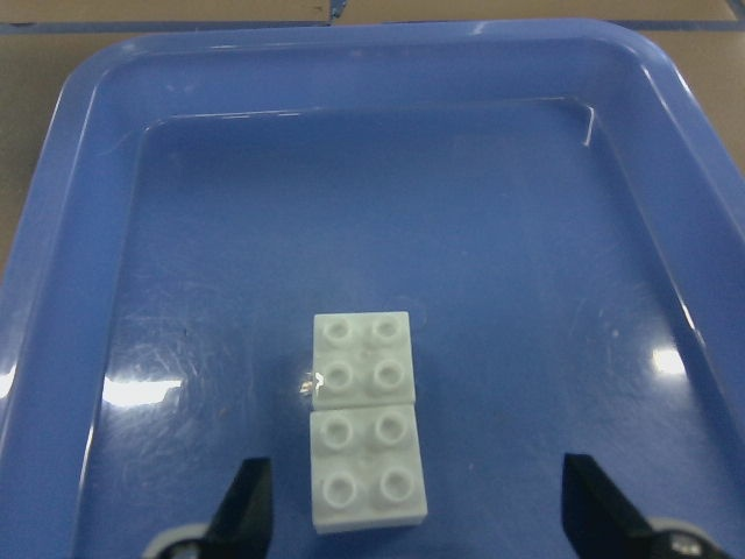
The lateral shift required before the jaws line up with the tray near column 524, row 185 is 5.4 centimeters right.
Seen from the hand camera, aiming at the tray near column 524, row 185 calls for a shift up.
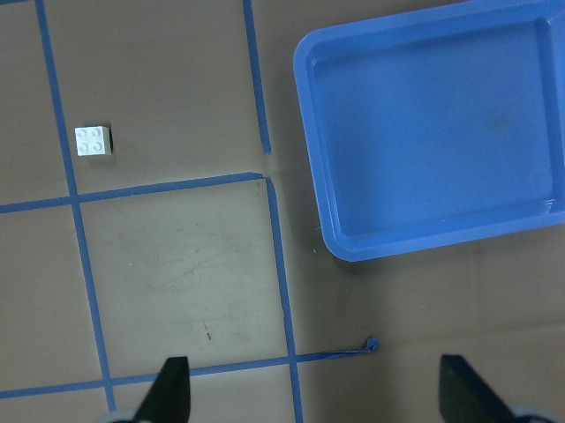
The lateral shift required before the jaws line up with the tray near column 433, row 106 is 16.5 centimeters right.
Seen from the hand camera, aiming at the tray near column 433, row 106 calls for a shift up.
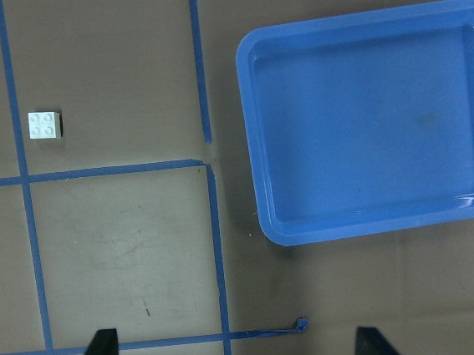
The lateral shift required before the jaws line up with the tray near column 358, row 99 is 17.6 centimeters right.
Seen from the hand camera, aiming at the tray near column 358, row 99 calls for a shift up.
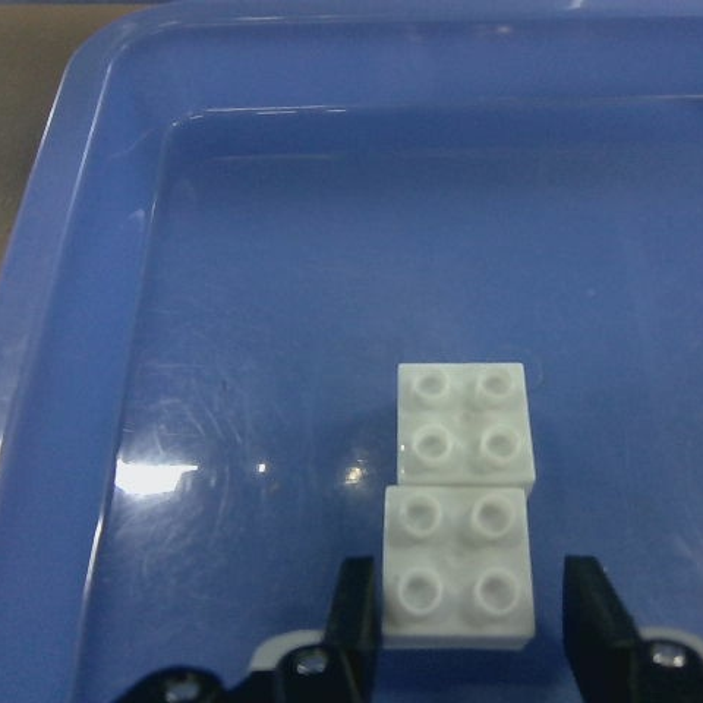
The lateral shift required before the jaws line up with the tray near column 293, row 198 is 5.4 centimeters left.
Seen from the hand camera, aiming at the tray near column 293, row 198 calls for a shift up.
